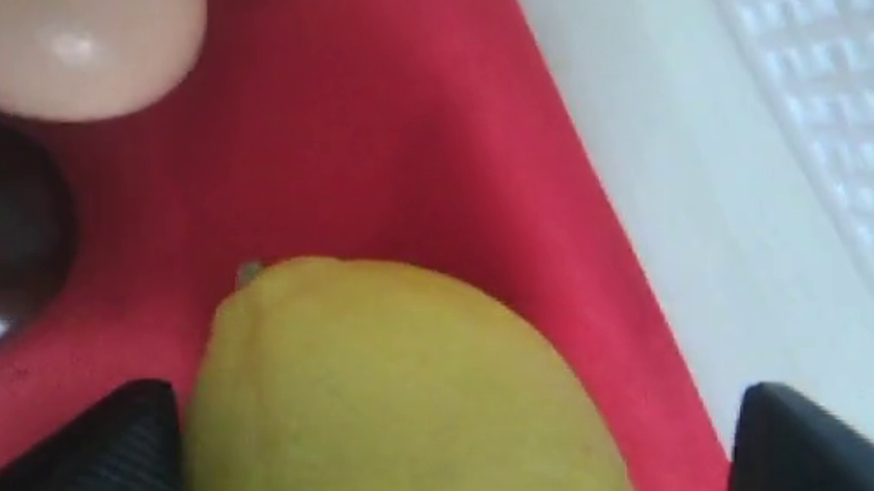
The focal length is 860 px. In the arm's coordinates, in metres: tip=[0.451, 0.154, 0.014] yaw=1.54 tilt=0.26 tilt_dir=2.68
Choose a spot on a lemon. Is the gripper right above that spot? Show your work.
Lemon: pixel (406, 465)
Where the gripper would land: (465, 444)
Gap right in the image ≈ -0.009 m
Gap up in the image ≈ 0.006 m, after correcting for the viewing angle (in raw pixels, the point is below the landing spot)
Image right, in the arm's axes = (cos(yaw), sin(yaw)) = (cos(1.54), sin(1.54)) = (0.031, 1.000)
Image up, in the arm's axes = (-sin(yaw), cos(yaw)) = (-1.000, 0.031)
Move = gap right × image right + gap up × image up = -0.009 × (0.031, 1.000) + 0.006 × (-1.000, 0.031) = (-0.006, -0.009) m
Target = tip + move = (0.451, 0.154) + (-0.006, -0.009) = (0.445, 0.145) m
Distance to move = √((-0.006)² + (-0.009)²) = 0.011 m
Lined up (within 0.02 m)? 0.011 < 0.02, so yes
